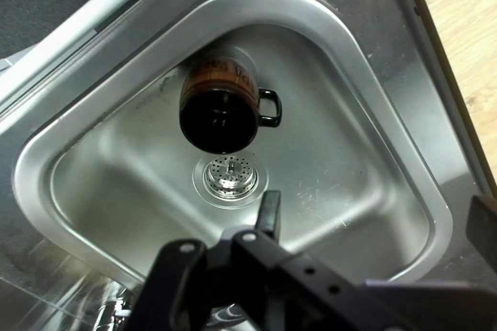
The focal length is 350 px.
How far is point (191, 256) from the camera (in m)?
0.10
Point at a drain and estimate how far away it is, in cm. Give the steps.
Location: (231, 176)
Endpoints: (204, 177), (257, 177)
Apparent size = 257 - 204 = 53 px
Physical size ~ 8.5 cm
Depth = focal length * physical size / apparent size = 350 * 8.5 / 53 = 56.1 cm
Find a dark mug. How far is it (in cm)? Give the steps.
Location: (220, 118)
Endpoints: (197, 63), (249, 143)
Apparent size = sqrt((249 - 197)**2 + (143 - 63)**2) = 95 px
Physical size ~ 10.9 cm
Depth = focal length * physical size / apparent size = 350 * 10.9 / 95 = 40.2 cm
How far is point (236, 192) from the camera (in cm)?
60.1
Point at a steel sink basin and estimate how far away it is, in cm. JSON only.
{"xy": [114, 197], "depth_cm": 47.9}
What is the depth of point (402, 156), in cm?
40.2
